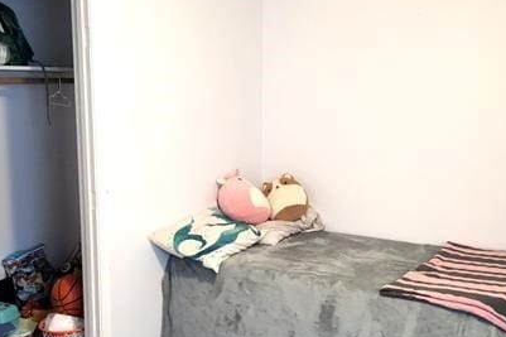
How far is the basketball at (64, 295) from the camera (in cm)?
338.1
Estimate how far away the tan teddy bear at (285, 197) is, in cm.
381.2
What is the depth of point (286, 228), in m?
3.71
